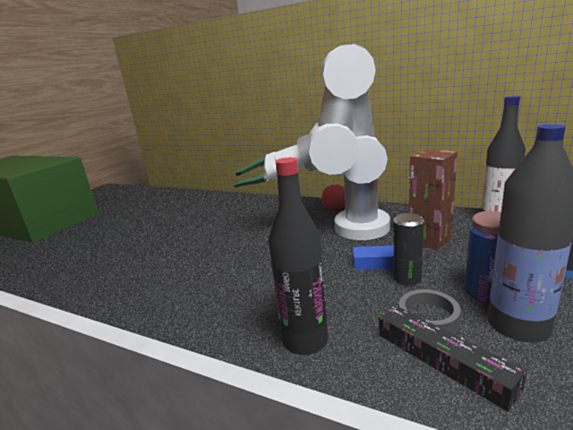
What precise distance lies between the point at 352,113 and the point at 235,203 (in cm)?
57.3

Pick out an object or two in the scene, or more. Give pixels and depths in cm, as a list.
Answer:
- can [407,249]: 68.2 cm
- bottle [502,156]: 82.7 cm

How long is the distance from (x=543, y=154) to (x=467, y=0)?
797 millimetres

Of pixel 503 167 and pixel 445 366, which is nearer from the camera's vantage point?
pixel 445 366

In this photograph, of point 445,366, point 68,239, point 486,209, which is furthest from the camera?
point 68,239

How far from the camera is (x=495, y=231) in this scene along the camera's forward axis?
59.1cm

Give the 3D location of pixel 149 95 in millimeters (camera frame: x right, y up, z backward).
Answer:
(-625, 544, -1692)

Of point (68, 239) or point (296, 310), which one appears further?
point (68, 239)

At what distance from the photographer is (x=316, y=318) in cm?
55.9

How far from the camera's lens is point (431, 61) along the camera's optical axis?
1.14 meters

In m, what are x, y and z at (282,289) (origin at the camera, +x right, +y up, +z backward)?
(-0.006, -0.109, -0.543)

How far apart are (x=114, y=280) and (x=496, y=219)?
0.79 meters

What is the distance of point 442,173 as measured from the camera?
761mm

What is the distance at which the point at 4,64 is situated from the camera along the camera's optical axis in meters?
2.19

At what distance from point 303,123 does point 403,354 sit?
1024 mm

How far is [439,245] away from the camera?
827 mm

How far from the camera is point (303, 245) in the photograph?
50.9 cm

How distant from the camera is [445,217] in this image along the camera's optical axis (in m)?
0.82
